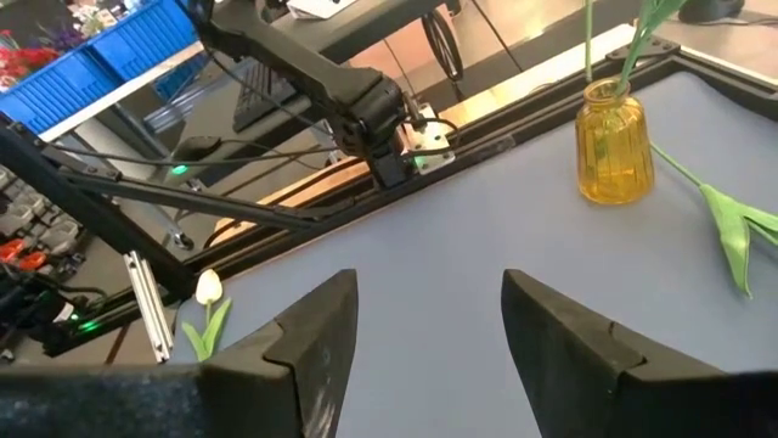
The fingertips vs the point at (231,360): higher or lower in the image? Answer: higher
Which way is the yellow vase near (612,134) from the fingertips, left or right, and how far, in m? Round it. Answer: 0.18 m to the right
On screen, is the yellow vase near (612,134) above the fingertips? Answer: yes
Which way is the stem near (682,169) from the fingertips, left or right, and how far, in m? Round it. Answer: 0.25 m to the right
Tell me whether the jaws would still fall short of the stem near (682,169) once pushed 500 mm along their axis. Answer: no
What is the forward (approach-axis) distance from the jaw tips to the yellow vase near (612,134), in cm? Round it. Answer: around 25 cm
